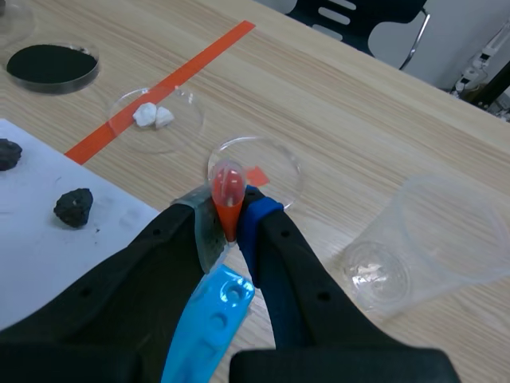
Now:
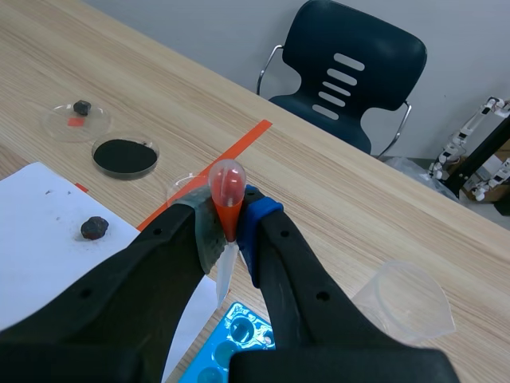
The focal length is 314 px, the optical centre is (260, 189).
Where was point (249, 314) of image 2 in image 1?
hidden
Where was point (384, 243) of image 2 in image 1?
[402, 165]
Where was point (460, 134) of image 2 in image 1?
[482, 55]
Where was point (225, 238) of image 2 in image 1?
on the gripper
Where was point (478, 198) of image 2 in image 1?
hidden
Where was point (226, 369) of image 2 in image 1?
hidden
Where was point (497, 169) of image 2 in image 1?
out of view
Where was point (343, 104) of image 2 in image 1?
[348, 21]
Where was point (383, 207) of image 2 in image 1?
[400, 122]
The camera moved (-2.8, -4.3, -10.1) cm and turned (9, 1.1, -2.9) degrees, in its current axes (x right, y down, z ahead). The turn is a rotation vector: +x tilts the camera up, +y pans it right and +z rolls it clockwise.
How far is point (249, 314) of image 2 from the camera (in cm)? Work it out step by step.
In image 1: hidden, so can't triangulate
Depth by eye ≈ 26.3 cm
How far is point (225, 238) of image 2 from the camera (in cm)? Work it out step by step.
In image 1: it moves with the camera, so can't triangulate
Depth by eye ≈ 12.2 cm
